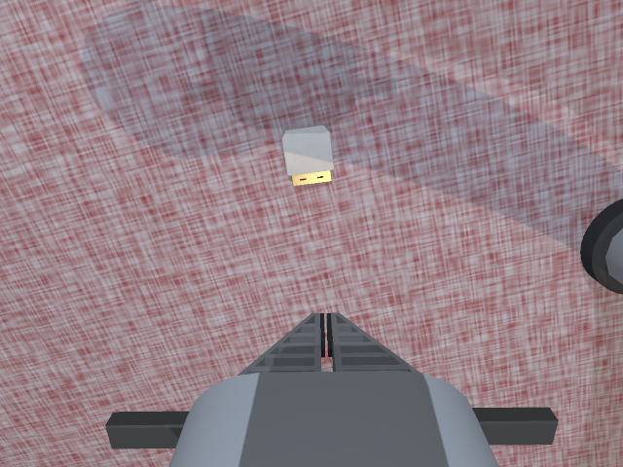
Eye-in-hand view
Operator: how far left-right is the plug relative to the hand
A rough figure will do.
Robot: left: 1cm
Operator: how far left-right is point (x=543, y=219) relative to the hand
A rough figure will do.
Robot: right: 20cm
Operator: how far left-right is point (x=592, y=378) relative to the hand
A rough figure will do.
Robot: right: 28cm
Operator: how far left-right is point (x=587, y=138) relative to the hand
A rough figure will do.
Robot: right: 22cm
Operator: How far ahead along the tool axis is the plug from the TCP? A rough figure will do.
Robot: approximately 19cm
